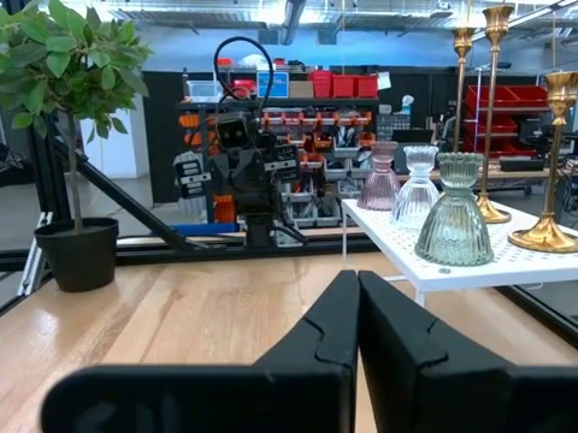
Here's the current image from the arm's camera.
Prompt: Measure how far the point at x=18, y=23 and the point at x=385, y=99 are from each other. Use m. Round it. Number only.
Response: 4.8

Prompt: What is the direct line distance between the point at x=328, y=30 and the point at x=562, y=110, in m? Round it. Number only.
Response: 4.9

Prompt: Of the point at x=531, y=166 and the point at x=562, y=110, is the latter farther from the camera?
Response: No

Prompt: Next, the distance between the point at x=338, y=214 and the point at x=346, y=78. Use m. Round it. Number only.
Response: 0.8

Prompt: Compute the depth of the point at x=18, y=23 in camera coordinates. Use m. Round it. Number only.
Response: 0.5

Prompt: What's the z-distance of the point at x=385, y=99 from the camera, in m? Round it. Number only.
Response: 4.8

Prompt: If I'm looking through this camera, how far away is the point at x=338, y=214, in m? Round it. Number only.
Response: 2.5

